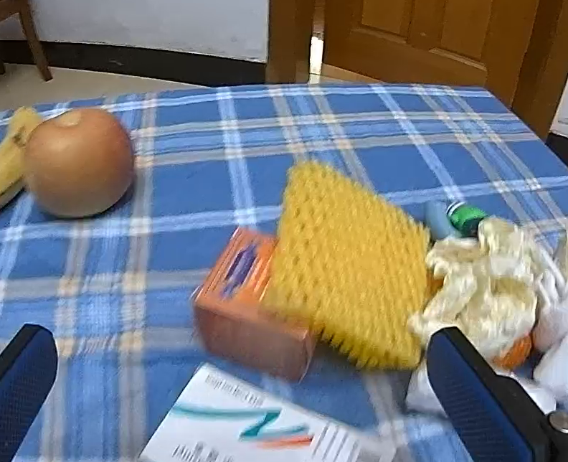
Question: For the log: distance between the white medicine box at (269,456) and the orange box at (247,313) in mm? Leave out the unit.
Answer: 58

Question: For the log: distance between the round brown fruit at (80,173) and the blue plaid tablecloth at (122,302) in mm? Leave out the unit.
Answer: 78

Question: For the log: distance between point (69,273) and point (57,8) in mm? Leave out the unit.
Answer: 1736

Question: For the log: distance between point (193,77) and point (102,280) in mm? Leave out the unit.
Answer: 1470

